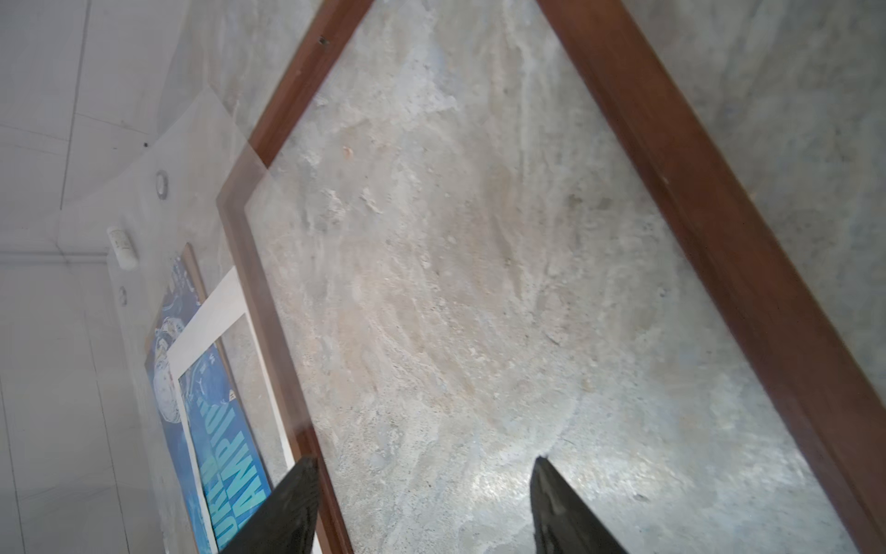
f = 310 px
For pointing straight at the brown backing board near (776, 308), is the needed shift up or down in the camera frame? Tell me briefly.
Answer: Up, in the camera frame.
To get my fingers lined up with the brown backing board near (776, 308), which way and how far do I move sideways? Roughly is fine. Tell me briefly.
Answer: About 0.13 meters to the right.
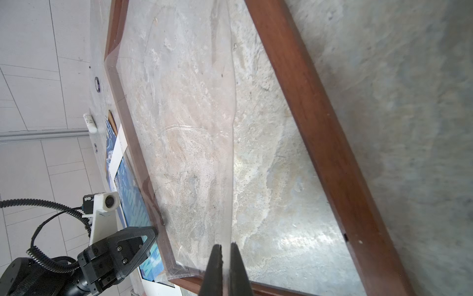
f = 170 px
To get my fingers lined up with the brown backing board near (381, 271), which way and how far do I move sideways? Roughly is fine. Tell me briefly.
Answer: About 0.08 meters to the right.
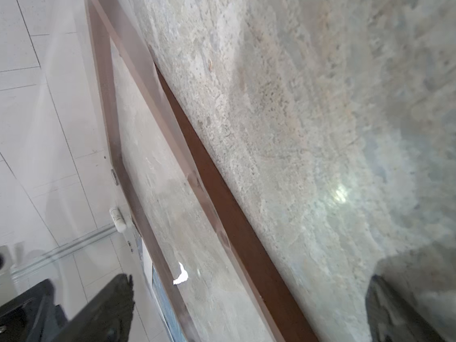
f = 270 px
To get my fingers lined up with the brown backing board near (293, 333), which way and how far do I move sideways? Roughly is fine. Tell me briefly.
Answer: About 0.02 meters to the right.
